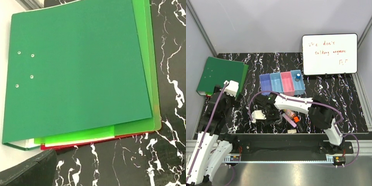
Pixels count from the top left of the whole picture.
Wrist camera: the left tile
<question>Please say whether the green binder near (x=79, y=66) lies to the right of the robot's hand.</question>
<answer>No.</answer>
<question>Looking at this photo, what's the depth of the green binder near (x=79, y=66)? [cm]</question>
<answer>44.3 cm.</answer>
